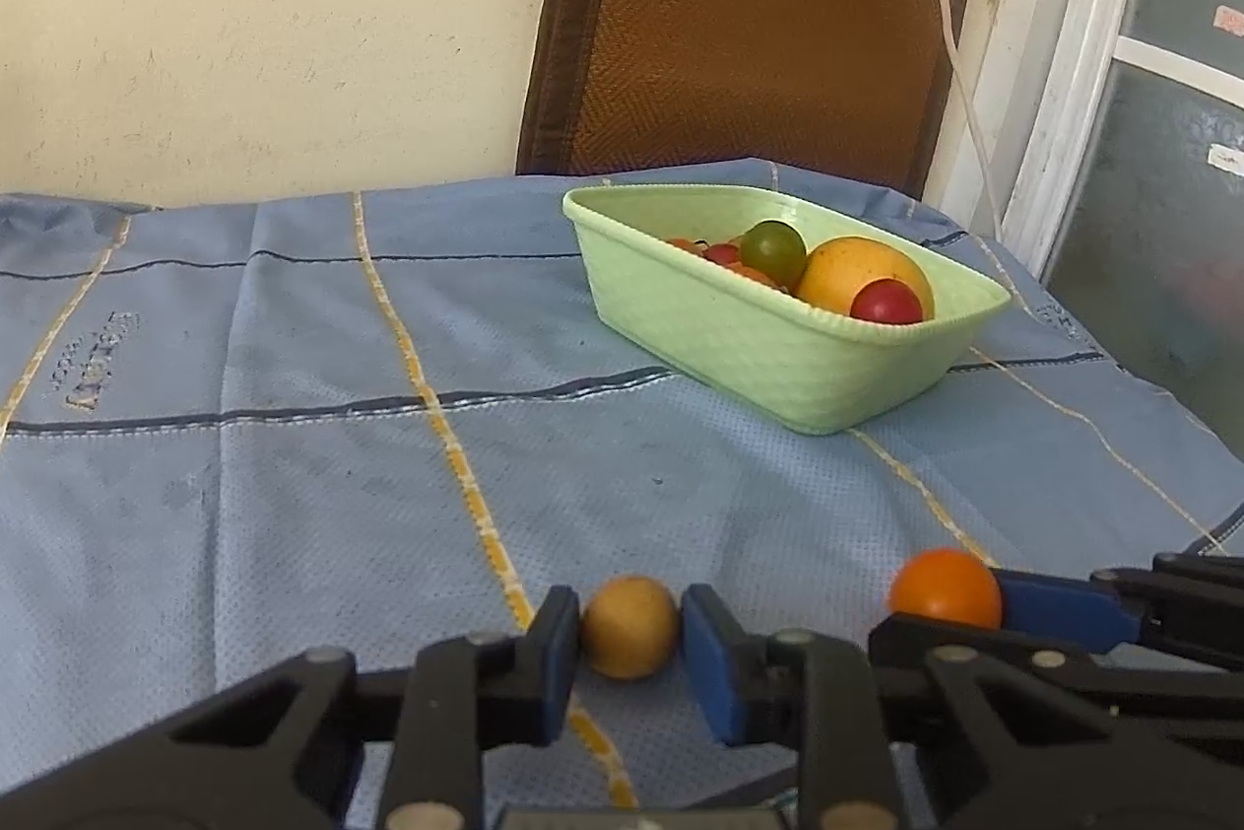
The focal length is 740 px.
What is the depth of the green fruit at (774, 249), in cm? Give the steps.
Real size ≈ 2.7 cm
Edge pixels: (747, 233), (803, 267)
Size in the image = sqrt((803 - 747)^2 + (267 - 233)^2) = 66 px
Distance = focal length * real size / size in the image = 740 * 2.7 / 66 = 30.3 cm
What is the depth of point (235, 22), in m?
0.341
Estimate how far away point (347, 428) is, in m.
0.221
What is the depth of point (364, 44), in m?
0.387
